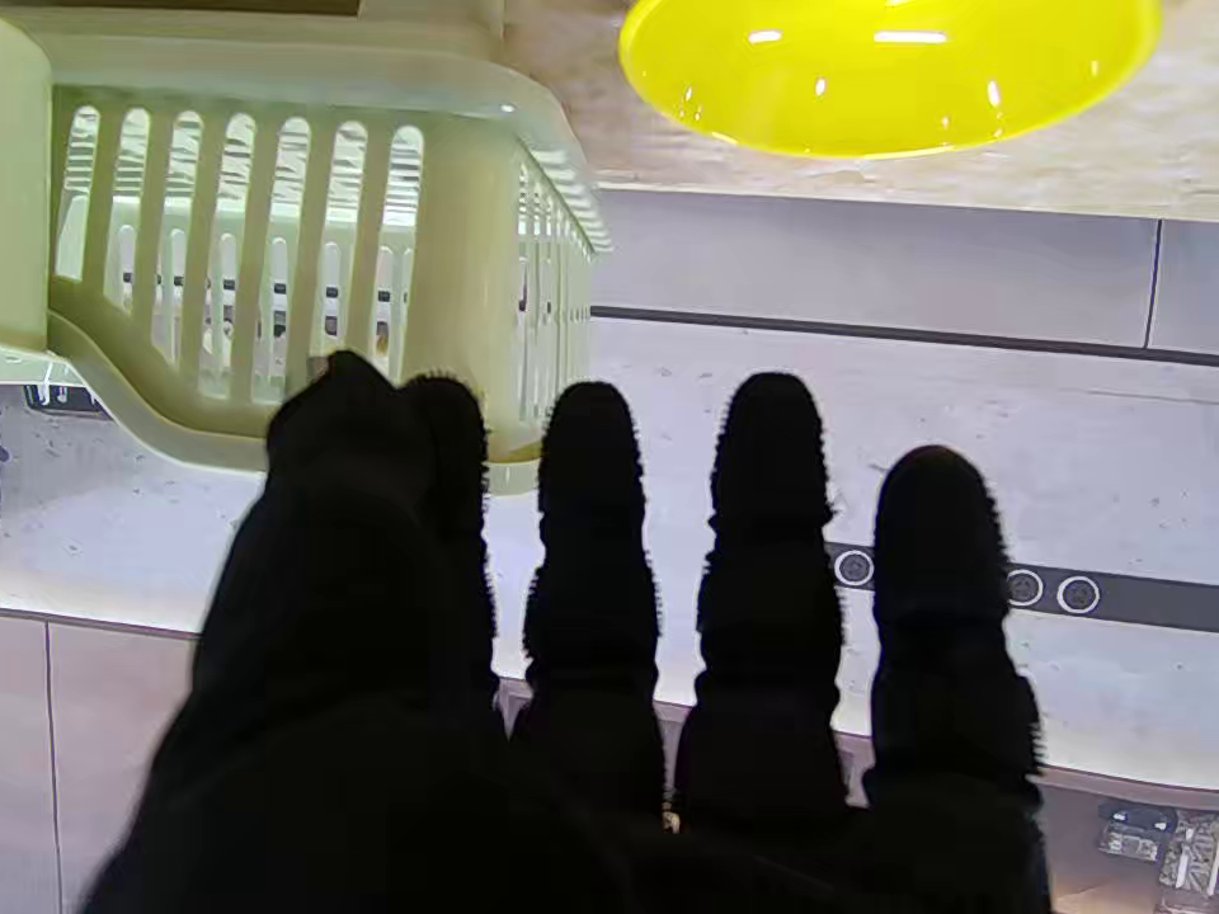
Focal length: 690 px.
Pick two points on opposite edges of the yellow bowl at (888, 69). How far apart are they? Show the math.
Real size ≈ 14.5 cm
Edge pixels: (627, 79), (1132, 79)
Apparent size = 1132 − 627 = 505 px
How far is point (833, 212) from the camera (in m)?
0.507
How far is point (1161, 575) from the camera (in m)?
0.510
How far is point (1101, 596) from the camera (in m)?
0.516
